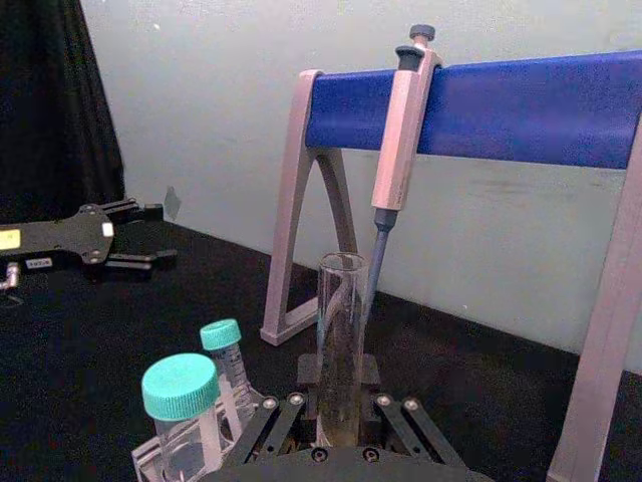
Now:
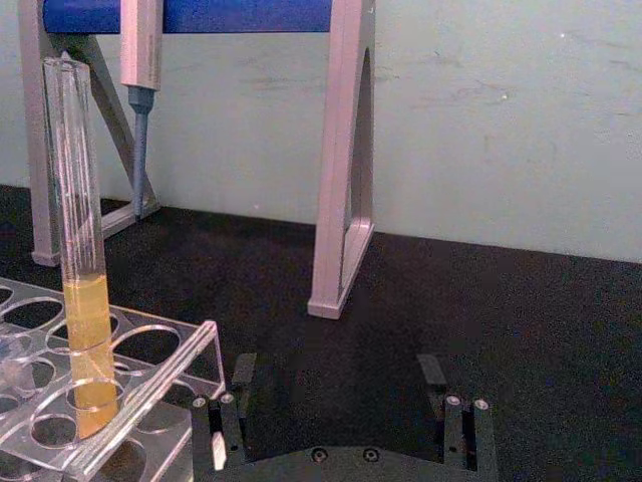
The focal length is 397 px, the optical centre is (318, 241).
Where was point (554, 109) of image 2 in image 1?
out of view
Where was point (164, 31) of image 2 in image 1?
[417, 152]
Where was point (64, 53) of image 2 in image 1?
[315, 162]
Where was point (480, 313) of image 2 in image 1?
out of view
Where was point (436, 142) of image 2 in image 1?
out of view
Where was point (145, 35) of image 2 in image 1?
[402, 162]
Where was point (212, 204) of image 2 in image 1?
[416, 294]
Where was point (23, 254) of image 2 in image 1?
[252, 325]
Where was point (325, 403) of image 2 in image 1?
out of view
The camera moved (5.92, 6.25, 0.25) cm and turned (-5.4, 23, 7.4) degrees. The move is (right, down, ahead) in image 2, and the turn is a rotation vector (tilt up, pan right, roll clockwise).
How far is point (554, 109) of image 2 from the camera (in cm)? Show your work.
In image 1: out of view, so can't triangulate
Depth by eye ≈ 35.9 cm
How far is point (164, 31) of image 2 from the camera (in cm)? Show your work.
In image 1: (417, 152)
Lens distortion: small
With the camera's turn undone = (417, 152) rotated by (5.4, -23, -7.4) degrees = (241, 111)
Parallax in y = 111 - 31 = 80 px
Pixels from centre = 111 - 241 = -130 px
Depth = (focal length * move down - pixels from centre * move ahead) / parallax = (397 * 6.25 - (-130) * 0.25) / 80 = (2481.25 - (-32.5)) / 80 = 2513.75 / 80 = 31.4 cm
